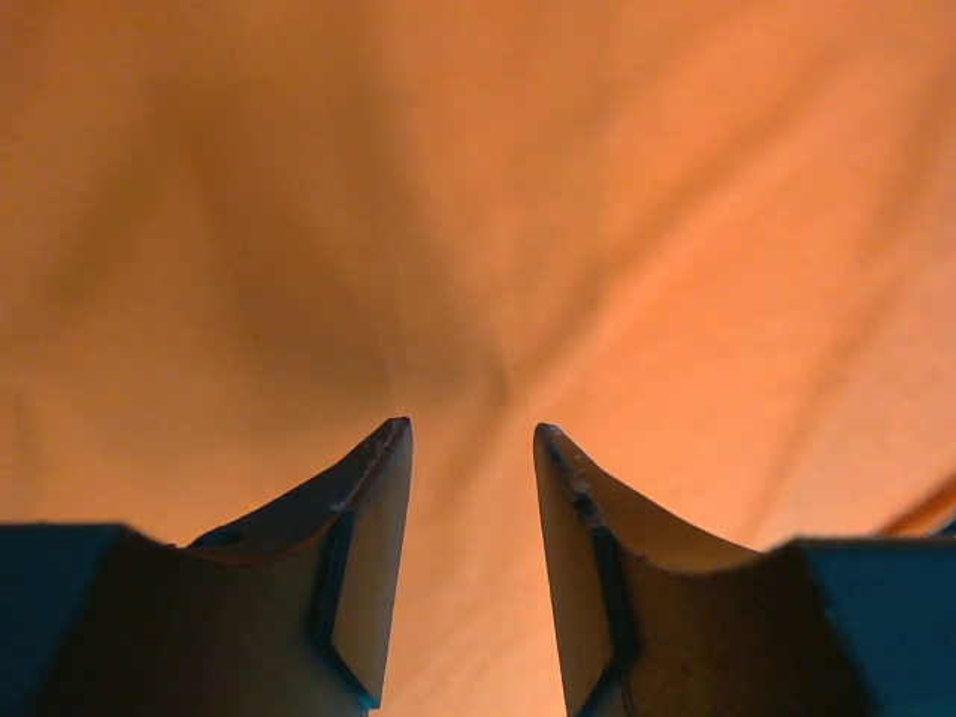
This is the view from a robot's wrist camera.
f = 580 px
<question>How far ahead of the fingertips, in the direction they point, is the cloth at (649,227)?</question>
<answer>about 0.051 metres</answer>
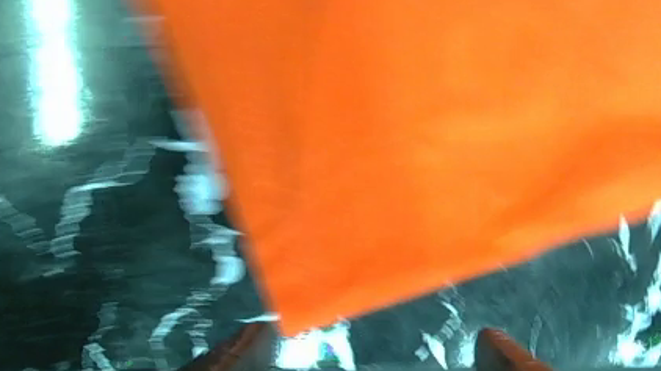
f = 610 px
<question>How far ahead of the fingertips, in the direction they point, is the orange cloth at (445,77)?</question>
<answer>about 0.059 metres</answer>
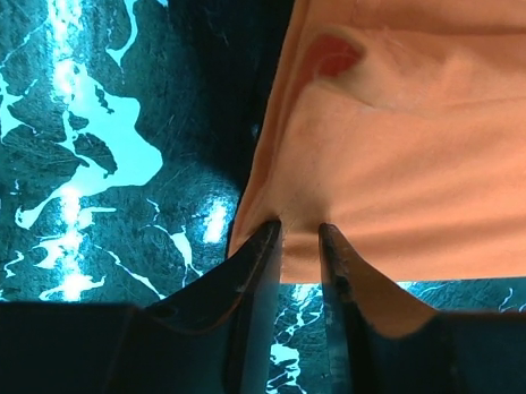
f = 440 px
<question>How far ahead of the fingertips, in the direction they point, is the orange cloth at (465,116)?</question>
<answer>about 0.012 metres</answer>
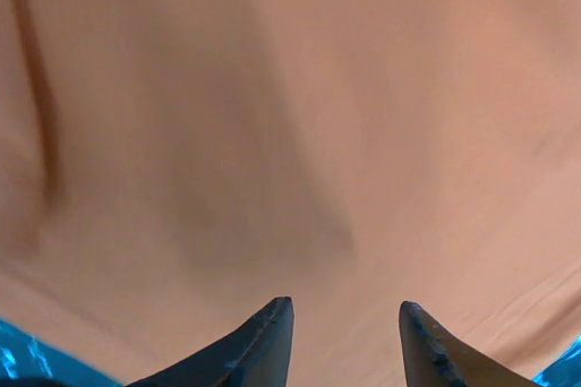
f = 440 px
<question>How far ahead of the fingertips, in the direction they point, is the cloth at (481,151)?</question>
<answer>about 0.061 metres</answer>
